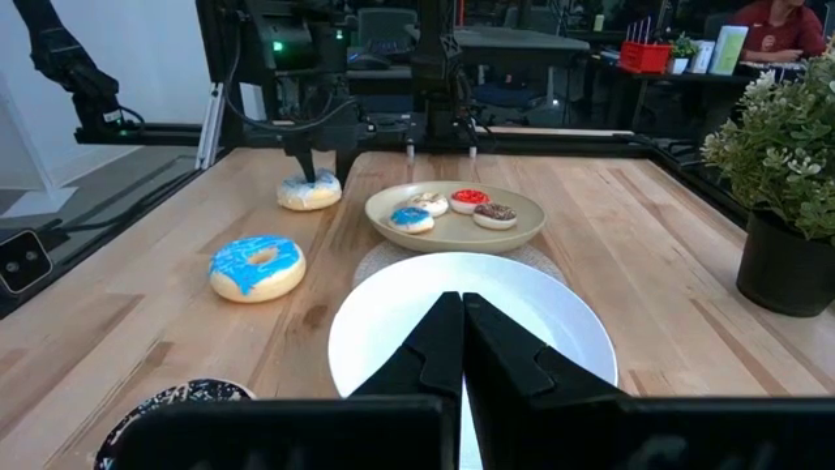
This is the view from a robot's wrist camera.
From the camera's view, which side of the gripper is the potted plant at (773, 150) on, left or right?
right
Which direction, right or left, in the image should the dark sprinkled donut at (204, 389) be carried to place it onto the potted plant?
right
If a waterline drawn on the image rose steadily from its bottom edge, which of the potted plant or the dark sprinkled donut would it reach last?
the potted plant
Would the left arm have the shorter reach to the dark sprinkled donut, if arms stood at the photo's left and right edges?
yes
